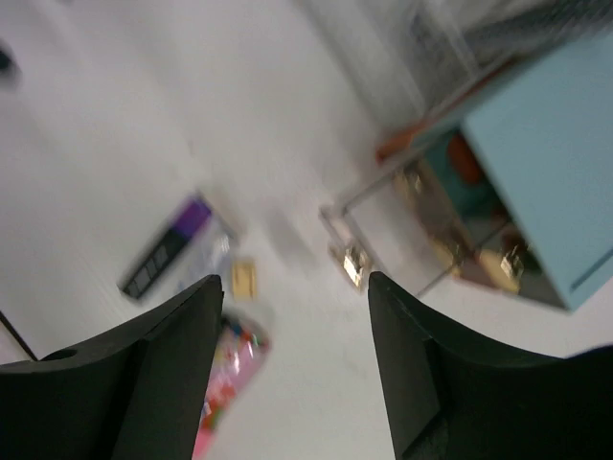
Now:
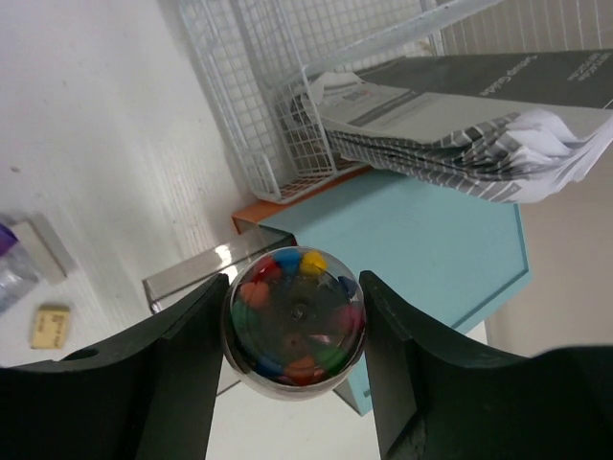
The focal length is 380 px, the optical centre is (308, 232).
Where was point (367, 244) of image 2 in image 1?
[537, 123]
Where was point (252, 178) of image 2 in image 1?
[385, 114]
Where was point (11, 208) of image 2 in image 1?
[194, 182]
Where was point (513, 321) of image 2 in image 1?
out of view
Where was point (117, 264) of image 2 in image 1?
[283, 217]
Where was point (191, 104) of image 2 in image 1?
[315, 57]
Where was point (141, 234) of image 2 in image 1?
[298, 186]
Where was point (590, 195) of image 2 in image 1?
out of view
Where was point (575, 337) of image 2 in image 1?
out of view
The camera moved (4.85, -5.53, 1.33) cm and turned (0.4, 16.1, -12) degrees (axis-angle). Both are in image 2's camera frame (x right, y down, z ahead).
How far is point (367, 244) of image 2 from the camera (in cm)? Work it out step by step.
Match in image 1: (537, 123)
Lens distortion: small
Without the rotation = (537, 123) rotated by (-0.4, -16.1, 12) degrees = (425, 172)
Parallax in y = 172 - 244 = -72 px
Pixels from centre = 172 - 232 = -60 px
Depth = (focal length · move down - pixels from centre · move ahead) / parallax = (380 · (-5.53) - (-60) · 1.33) / (-72) = (-2101.4 - (-79.8)) / (-72) = -2021.6 / (-72) = 28.1 cm
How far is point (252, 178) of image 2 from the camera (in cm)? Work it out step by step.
Match in image 1: (385, 114)
Lens distortion: small
Without the rotation = (385, 114) rotated by (-0.4, -16.1, 12) degrees = (300, 127)
Parallax in y = 127 - 178 = -51 px
Pixels from centre = 127 - 232 = -105 px
Depth = (focal length · move down - pixels from centre · move ahead) / parallax = (380 · (-5.53) - (-105) · 1.33) / (-51) = (-2101.4 - (-139.65)) / (-51) = -1961.75 / (-51) = 38.5 cm
